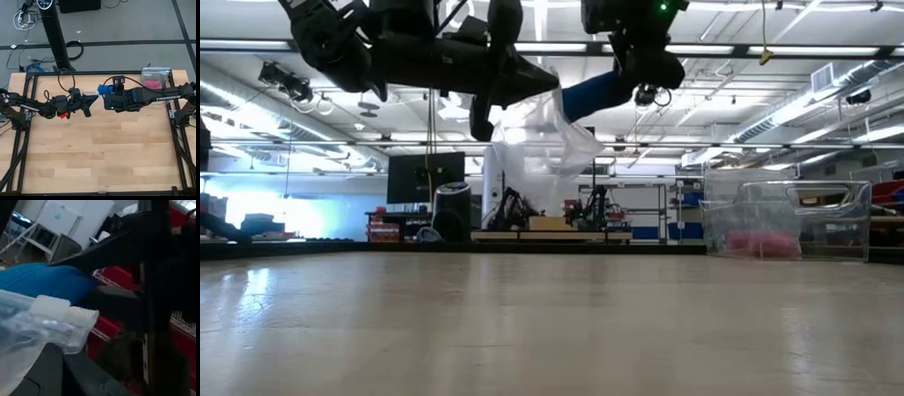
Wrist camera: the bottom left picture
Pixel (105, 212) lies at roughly 472.6 cm from the camera.
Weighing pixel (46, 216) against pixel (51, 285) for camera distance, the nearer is pixel (51, 285).
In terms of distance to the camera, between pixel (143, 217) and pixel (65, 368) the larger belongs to pixel (143, 217).
